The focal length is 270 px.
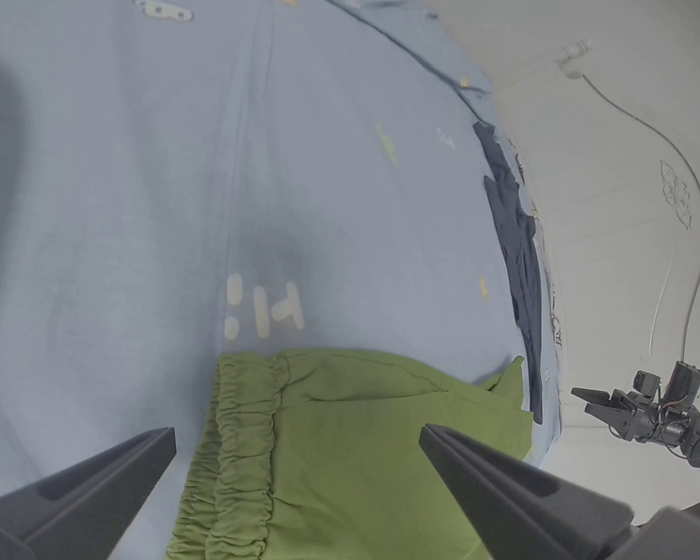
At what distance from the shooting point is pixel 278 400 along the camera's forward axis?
0.372 feet

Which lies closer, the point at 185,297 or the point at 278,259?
the point at 185,297

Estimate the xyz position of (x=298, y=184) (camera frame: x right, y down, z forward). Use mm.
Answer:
(-32, -63, 168)

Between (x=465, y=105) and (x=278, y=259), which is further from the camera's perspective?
(x=465, y=105)

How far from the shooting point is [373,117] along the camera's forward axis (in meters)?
0.264

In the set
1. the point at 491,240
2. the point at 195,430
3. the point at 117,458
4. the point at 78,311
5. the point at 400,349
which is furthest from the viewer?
the point at 491,240

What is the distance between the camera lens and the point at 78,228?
0.251 feet

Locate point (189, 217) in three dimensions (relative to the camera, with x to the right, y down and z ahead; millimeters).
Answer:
(-77, -32, 114)

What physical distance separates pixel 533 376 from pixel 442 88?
626 millimetres

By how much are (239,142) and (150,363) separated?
0.134m

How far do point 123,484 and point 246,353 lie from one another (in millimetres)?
76

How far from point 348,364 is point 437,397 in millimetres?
97

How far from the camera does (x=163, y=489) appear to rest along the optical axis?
75mm

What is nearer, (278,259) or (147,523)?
(147,523)

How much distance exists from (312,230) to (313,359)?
0.079 metres

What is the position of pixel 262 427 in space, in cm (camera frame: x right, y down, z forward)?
(-3.7, 6.5, 10.3)

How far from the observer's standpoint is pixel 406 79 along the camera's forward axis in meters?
0.384

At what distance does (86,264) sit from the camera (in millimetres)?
77

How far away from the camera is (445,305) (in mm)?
265

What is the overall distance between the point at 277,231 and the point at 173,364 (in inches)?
3.55

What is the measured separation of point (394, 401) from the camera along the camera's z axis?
167 mm

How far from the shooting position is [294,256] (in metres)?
0.152

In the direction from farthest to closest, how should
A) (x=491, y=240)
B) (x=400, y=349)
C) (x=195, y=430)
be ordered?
(x=491, y=240), (x=400, y=349), (x=195, y=430)
